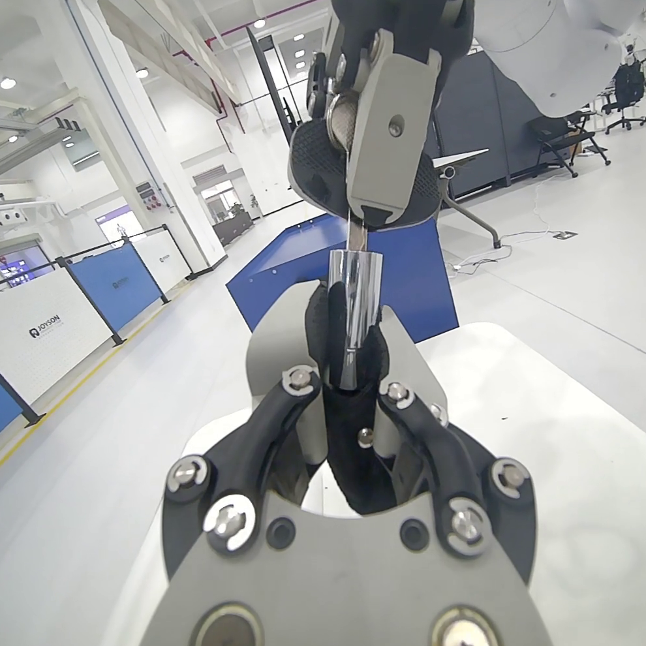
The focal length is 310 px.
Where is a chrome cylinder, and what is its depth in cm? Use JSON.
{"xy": [353, 271], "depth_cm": 11.6}
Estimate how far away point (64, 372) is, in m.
3.065
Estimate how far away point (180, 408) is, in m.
1.939
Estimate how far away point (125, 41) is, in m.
4.283
